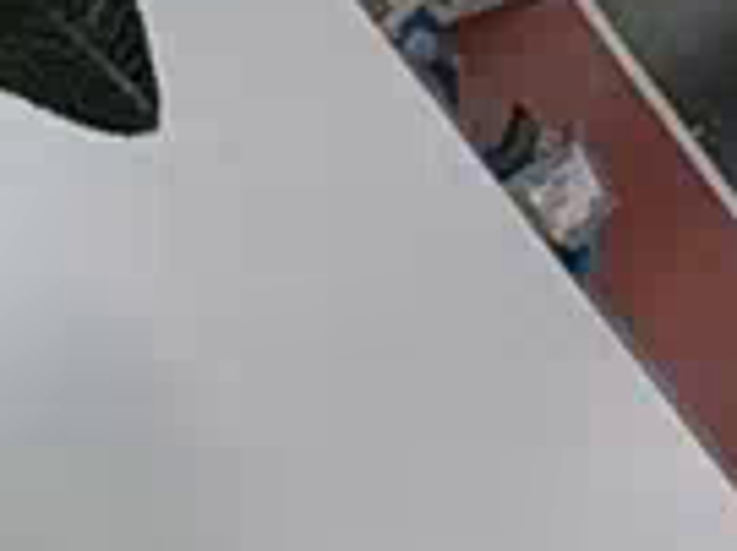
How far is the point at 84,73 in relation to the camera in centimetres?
18.7

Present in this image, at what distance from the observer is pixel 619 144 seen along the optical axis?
264.7 centimetres

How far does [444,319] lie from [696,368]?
207.8cm

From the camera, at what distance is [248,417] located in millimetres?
279

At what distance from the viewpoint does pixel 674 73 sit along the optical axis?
3106mm

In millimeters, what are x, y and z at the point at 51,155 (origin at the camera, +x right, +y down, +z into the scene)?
(-68, -26, 287)

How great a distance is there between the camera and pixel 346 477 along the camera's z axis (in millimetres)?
289

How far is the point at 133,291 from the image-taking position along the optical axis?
0.916 ft

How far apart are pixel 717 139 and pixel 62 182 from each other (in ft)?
9.774

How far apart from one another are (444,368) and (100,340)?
4.15 inches

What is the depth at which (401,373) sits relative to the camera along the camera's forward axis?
324 millimetres

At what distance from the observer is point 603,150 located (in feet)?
8.422

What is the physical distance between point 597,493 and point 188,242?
142 mm

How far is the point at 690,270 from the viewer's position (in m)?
2.536

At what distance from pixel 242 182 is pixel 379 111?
78mm

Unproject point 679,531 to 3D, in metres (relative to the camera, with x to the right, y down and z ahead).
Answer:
(0.101, 0.083, 0.369)

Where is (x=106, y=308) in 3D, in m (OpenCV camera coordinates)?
(-0.054, 0.008, 0.272)
